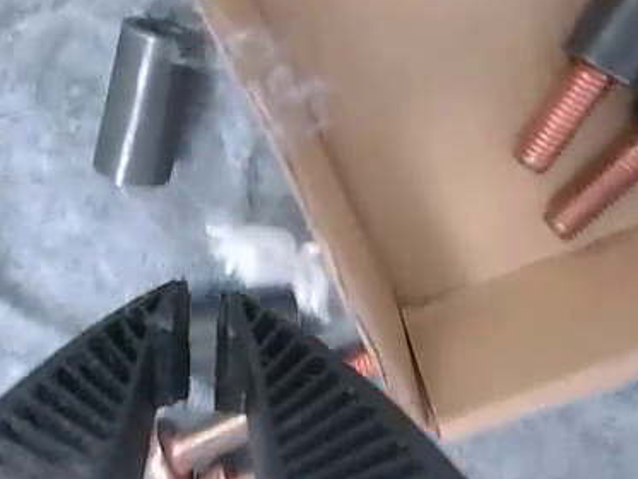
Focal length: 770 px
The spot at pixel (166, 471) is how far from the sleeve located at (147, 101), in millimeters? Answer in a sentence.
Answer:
The spot at pixel (166, 471) lies at a distance from the sleeve located at (147, 101) of about 98 millimeters.
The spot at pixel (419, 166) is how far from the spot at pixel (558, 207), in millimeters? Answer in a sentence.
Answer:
The spot at pixel (419, 166) lies at a distance from the spot at pixel (558, 207) of about 34 millimeters.
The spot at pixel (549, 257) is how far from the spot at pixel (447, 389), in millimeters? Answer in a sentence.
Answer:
The spot at pixel (549, 257) lies at a distance from the spot at pixel (447, 389) of about 45 millimeters.
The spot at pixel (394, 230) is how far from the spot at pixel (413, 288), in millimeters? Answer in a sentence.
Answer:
The spot at pixel (394, 230) lies at a distance from the spot at pixel (413, 288) of about 16 millimeters.
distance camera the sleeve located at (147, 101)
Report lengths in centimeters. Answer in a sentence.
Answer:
In camera coordinates, the sleeve located at (147, 101) has a depth of 16.1 centimeters.
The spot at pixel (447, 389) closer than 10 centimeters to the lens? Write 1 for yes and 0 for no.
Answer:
0
